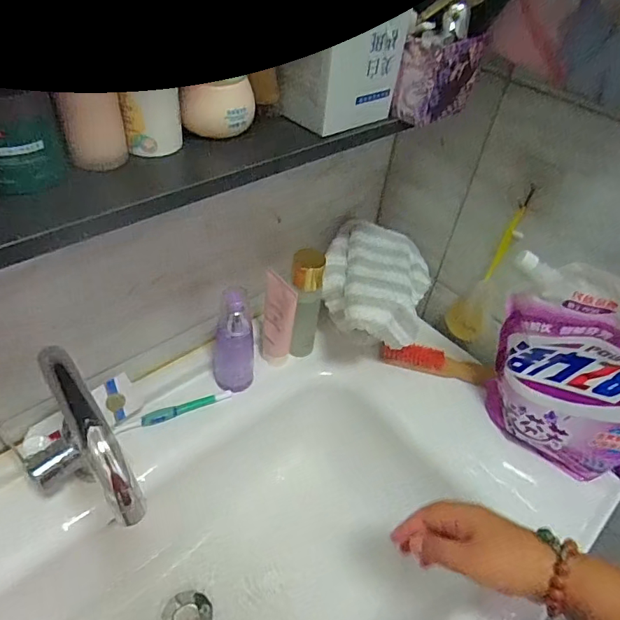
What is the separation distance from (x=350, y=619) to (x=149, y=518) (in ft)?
0.91

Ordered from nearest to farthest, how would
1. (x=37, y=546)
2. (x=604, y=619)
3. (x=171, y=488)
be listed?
1. (x=604, y=619)
2. (x=37, y=546)
3. (x=171, y=488)

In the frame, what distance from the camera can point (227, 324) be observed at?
558 mm

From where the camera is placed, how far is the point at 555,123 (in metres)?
0.50

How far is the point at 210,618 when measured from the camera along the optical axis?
1.863 ft

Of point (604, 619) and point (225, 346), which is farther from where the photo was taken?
point (225, 346)

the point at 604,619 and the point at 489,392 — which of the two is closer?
the point at 604,619

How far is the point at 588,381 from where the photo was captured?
1.756ft

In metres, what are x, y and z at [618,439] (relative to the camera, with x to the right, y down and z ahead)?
(0.354, 0.148, 0.535)

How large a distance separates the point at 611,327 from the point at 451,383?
23.6cm

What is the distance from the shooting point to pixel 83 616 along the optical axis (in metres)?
0.51

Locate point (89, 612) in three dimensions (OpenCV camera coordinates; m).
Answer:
(-0.245, 0.335, 0.518)

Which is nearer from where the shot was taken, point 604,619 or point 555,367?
point 604,619

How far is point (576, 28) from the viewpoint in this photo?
0.39 metres

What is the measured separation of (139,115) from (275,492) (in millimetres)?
510

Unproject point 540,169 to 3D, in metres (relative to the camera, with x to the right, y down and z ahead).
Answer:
(0.265, -0.162, 0.538)

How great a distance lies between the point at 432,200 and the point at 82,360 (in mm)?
508

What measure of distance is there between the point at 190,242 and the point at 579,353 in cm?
46.3

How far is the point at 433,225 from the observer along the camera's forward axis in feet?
2.29

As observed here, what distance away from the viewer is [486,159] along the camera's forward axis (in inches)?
23.36

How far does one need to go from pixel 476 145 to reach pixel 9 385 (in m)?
0.61

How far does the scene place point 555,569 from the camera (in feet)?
1.18

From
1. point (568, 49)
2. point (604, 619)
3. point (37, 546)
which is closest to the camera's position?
point (604, 619)
